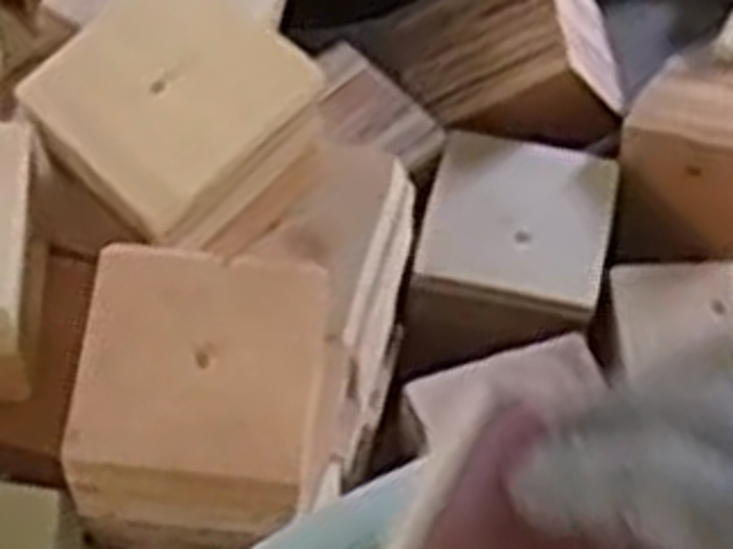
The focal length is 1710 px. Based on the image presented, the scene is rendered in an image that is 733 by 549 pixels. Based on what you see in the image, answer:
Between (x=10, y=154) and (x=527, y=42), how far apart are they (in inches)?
12.56

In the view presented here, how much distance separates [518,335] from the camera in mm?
859

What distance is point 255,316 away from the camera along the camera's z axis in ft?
2.164

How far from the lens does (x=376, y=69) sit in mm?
916

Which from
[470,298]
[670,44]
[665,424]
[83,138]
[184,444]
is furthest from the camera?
[670,44]

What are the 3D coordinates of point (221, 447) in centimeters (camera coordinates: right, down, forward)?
(-5.4, 6.4, 63.3)

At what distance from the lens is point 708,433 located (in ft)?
1.459

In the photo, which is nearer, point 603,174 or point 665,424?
point 665,424

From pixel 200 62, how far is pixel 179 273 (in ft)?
0.337

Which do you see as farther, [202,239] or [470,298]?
[470,298]

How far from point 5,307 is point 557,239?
32.0 centimetres

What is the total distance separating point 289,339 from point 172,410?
56 mm

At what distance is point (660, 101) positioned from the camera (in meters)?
0.910

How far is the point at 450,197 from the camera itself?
0.883 metres

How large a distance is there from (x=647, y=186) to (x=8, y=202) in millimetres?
353

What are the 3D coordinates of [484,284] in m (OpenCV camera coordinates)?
(0.059, 0.005, 0.860)

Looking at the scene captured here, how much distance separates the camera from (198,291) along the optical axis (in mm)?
661

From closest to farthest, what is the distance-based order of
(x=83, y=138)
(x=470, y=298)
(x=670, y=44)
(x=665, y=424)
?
1. (x=665, y=424)
2. (x=83, y=138)
3. (x=470, y=298)
4. (x=670, y=44)

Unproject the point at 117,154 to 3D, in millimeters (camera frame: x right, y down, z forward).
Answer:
(-101, -49, 696)

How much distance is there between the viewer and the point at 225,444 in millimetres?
633

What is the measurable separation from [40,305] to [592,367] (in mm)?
268

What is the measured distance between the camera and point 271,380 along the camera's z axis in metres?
0.645
